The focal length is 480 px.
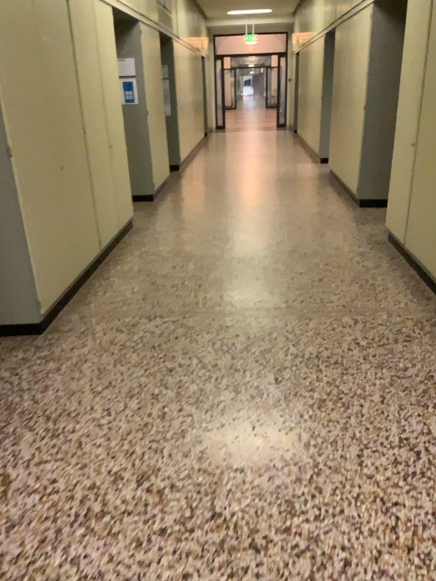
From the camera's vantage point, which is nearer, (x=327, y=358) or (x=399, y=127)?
(x=327, y=358)

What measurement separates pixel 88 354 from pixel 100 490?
1096mm

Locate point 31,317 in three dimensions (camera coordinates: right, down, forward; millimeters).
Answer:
(-1155, 210, 3020)

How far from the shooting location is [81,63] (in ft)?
12.6

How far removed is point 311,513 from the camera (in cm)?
177

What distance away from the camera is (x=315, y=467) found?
1.97 m

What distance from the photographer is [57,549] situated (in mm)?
1666

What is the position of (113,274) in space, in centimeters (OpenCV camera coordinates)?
(-87, -8, 409)

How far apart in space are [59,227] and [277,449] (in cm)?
218

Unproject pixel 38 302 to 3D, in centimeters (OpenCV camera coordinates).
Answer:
(-112, 11, 304)

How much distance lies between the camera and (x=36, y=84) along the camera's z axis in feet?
9.81

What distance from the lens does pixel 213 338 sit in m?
3.01

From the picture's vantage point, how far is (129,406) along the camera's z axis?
239 centimetres

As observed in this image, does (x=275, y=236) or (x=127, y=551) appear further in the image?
(x=275, y=236)

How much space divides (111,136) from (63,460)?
138 inches

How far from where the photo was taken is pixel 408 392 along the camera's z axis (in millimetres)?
2426

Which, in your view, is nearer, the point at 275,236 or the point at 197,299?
the point at 197,299

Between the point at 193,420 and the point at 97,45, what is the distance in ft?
11.6

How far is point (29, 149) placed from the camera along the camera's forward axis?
289 centimetres

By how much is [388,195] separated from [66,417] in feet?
11.0

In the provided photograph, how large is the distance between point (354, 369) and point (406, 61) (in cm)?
259

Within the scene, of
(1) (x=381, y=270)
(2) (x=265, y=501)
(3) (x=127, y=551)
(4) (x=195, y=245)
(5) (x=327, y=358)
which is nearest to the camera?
(3) (x=127, y=551)

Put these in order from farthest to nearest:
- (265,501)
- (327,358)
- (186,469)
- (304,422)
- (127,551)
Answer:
(327,358), (304,422), (186,469), (265,501), (127,551)
